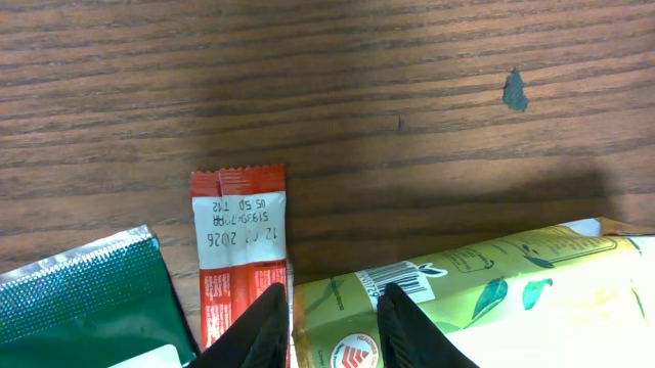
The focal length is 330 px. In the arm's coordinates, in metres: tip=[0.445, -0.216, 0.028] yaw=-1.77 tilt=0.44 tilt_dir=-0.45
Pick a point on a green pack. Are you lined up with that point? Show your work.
Green pack: pixel (92, 316)
Spot straight below the gripper: (325, 298)
Gap right in the image ≈ -0.081 m
Gap up in the image ≈ -0.015 m
Image right, in the arm's axes = (cos(yaw), sin(yaw)) = (cos(-1.77), sin(-1.77)) = (-0.198, -0.980)
Image up, in the arm's axes = (-sin(yaw), cos(yaw)) = (0.980, -0.198)
Move = gap right × image right + gap up × image up = -0.081 × (-0.198, -0.980) + (-0.015) × (0.980, -0.198) = (0.001, 0.082) m
Target = tip + move = (0.445, -0.216) + (0.001, 0.082) = (0.446, -0.134) m
Length of the move = √(0.001² + 0.082²) = 0.082 m
Lined up (within 0.02 m)? 0.082 ≥ 0.02, so no
